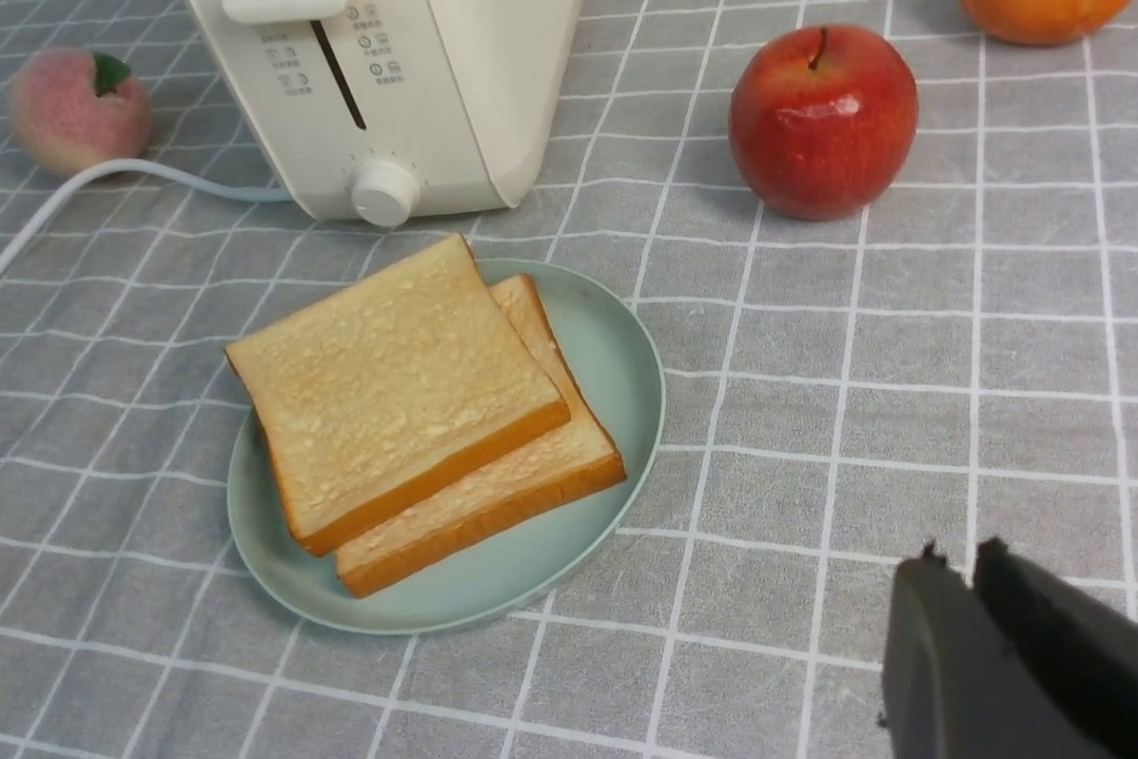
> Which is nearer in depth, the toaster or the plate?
plate
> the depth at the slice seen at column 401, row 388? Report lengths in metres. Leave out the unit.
0.387
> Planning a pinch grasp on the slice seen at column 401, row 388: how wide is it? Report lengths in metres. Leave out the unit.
0.109
